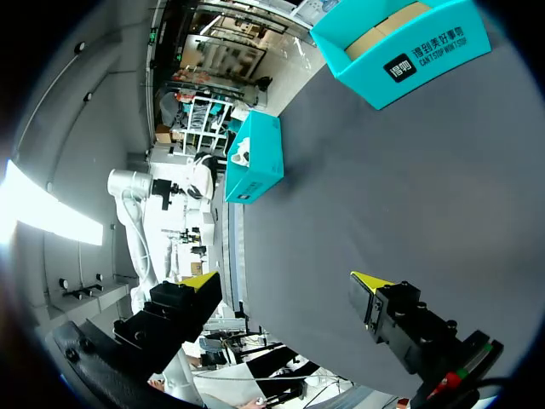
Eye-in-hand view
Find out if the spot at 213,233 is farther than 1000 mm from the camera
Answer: yes
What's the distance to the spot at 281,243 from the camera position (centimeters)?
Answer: Estimated at 64.4 cm.
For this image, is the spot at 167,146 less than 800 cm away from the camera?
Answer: yes
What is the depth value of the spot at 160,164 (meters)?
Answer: 4.193 m.
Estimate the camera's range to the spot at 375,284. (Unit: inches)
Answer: I'd say 3.1 in.
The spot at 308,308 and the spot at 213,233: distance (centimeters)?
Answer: It comes to 184.8 cm.
